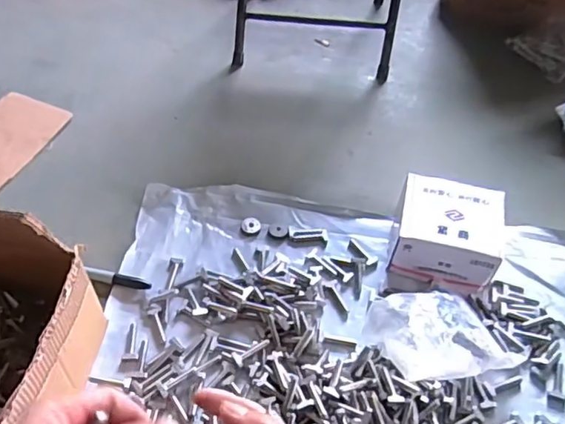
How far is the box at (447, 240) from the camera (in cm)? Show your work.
Endpoints: (398, 224), (505, 243)
Physical size ≈ 16.3 cm
Size in pixels = √((505 - 398)² + (243 - 224)²) = 109 px
Focal length ≈ 550 px
Depth = focal length · physical size / size in pixels = 550 · 16.3 / 109 = 82.2 cm
